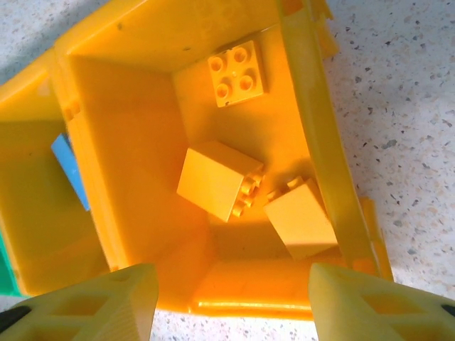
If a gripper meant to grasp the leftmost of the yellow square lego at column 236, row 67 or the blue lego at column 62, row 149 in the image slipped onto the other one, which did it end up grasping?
The yellow square lego
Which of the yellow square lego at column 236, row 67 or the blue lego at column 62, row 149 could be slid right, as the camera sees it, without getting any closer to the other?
The yellow square lego
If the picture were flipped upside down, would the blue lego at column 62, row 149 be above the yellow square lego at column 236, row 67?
Yes
